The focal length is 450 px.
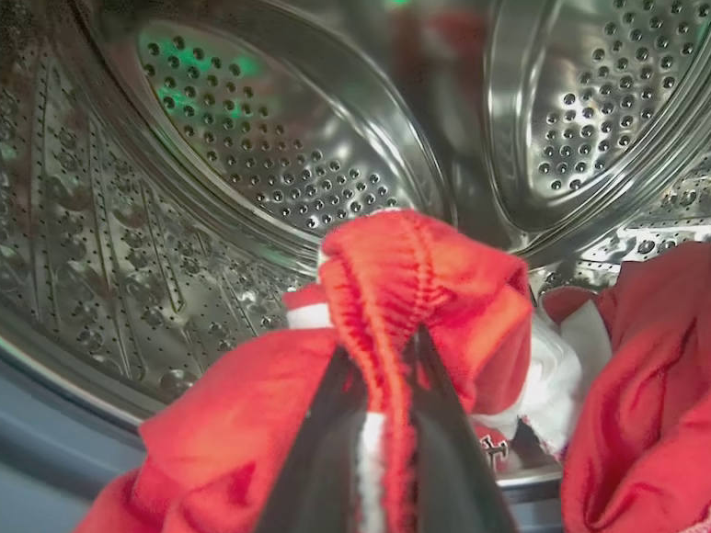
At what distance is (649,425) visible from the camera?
12.5 cm

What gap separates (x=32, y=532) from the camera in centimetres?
13.5

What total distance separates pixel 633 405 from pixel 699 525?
0.036 m

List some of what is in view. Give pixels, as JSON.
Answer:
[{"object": "shiny perforated steel drum", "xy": [255, 141]}]

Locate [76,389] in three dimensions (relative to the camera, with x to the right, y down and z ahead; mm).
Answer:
(-111, 49, 181)

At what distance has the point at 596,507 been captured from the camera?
11.8cm

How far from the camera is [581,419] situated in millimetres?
129

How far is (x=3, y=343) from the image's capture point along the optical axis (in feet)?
0.561

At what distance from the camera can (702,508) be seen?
99 millimetres

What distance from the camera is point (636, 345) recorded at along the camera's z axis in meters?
0.135

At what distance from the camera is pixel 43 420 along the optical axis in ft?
0.533

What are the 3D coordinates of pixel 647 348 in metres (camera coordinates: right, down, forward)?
(0.093, 0.026, 0.133)

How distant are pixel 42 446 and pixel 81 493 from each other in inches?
0.86
